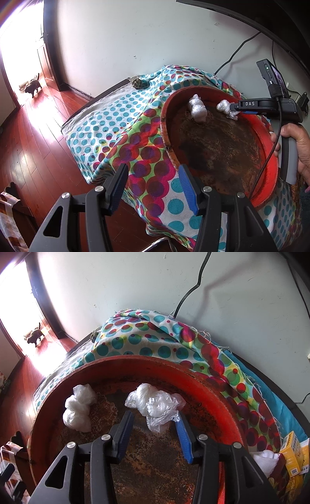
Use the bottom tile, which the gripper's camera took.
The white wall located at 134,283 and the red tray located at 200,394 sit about 32.0 cm from each other.
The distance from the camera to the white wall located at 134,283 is 25.5 cm.
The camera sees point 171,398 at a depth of 13.7 cm.
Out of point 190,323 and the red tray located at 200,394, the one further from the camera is point 190,323.
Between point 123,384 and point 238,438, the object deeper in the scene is point 123,384.
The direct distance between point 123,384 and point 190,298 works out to 22.5 cm.
